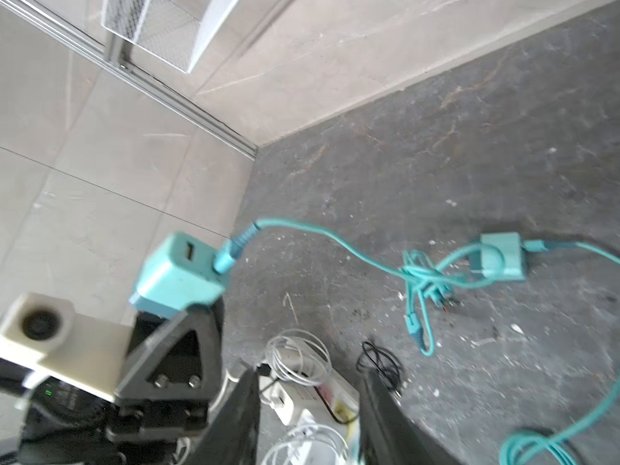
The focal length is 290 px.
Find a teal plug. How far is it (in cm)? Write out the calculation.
Location: (178, 280)
Edge pixels: (164, 317), (202, 242)
Span in the image = √((202 - 164)² + (317 - 242)²) = 84 px
True span ≈ 5.0 cm
Depth = focal length × true span / span in the image = 290 × 5.0 / 84 = 17.3 cm
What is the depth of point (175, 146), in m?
0.828
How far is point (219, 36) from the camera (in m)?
0.569
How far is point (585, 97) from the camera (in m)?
0.293
